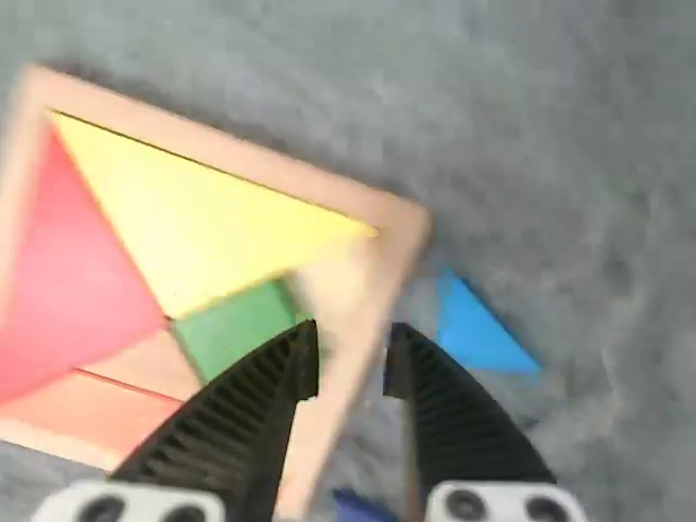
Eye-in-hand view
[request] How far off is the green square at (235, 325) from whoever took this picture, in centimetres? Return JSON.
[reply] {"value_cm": 16.2}
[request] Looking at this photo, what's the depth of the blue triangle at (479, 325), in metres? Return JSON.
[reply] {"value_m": 0.166}
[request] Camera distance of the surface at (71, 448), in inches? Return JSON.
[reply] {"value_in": 6.9}
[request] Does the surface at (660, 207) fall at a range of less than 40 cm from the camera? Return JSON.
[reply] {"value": true}
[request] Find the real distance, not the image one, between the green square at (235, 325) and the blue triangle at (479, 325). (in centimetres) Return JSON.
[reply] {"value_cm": 8.1}
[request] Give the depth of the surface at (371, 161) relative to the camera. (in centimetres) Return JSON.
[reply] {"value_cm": 15.4}
